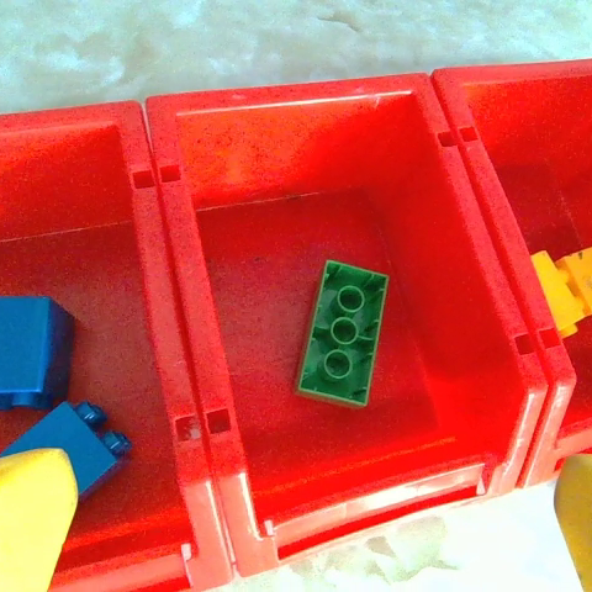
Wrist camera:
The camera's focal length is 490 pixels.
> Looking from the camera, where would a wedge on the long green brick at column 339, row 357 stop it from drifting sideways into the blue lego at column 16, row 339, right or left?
left
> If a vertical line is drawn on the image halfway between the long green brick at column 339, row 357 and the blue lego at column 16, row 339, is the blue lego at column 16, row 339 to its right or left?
left
